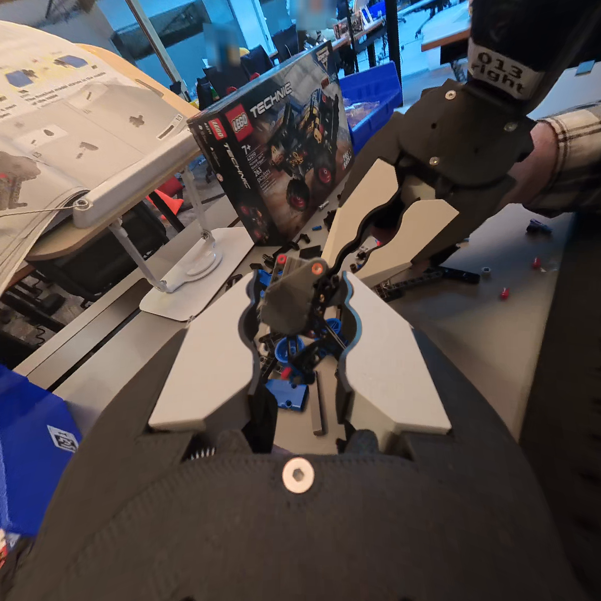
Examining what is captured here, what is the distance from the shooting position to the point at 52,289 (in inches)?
111.50

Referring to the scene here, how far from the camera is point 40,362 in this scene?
443mm

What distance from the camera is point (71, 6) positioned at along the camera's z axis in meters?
4.702

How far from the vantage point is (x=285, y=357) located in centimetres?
24.9

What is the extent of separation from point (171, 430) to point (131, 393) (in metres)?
0.018

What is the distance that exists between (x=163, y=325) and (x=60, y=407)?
0.151 m

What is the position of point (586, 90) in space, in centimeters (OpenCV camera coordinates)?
(44.2, -32.4, 38.9)

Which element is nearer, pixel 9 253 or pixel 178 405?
pixel 178 405

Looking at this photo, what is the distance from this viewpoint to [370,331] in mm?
90

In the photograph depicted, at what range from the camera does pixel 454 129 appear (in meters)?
0.153

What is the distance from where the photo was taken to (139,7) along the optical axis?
476.0cm

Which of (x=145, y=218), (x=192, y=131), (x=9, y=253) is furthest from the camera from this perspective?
(x=145, y=218)

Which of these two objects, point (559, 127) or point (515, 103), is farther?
point (559, 127)

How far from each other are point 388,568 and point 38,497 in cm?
23.7

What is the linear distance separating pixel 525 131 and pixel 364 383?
17.8cm

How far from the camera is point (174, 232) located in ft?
8.537

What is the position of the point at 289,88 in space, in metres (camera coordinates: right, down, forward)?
(-0.016, -0.287, 0.342)
